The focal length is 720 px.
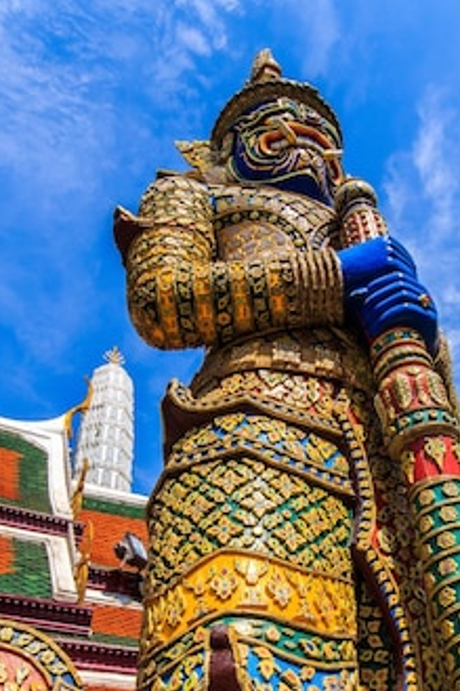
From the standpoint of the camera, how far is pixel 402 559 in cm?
246

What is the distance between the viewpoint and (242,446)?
2396 millimetres

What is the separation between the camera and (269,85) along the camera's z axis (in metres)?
4.20

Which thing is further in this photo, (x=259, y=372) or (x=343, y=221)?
(x=343, y=221)

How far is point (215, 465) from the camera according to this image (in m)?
2.41

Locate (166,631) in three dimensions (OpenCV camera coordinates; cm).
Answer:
(-19, 85, 206)

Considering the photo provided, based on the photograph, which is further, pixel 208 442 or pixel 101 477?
pixel 101 477

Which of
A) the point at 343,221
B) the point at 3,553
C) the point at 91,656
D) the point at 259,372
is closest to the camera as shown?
the point at 259,372

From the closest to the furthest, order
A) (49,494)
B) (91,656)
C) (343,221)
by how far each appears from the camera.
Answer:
(343,221) → (91,656) → (49,494)

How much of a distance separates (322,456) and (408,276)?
2.93 feet

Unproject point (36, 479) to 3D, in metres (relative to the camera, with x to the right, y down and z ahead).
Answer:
(-2.62, 1.83, 9.65)

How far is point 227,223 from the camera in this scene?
358 centimetres

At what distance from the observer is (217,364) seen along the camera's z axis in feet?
9.69

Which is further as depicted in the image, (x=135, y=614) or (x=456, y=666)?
(x=135, y=614)

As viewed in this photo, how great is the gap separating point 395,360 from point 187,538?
41.1 inches

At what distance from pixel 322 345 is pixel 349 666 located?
53.3 inches

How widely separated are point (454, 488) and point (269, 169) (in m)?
2.14

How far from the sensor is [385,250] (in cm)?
298

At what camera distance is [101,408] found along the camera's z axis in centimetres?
3455

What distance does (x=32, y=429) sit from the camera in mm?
11248

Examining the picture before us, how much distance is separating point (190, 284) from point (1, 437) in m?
8.73

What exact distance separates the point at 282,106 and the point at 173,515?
8.36 feet

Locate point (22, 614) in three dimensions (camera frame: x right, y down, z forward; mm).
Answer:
(-1773, 2286, 5904)
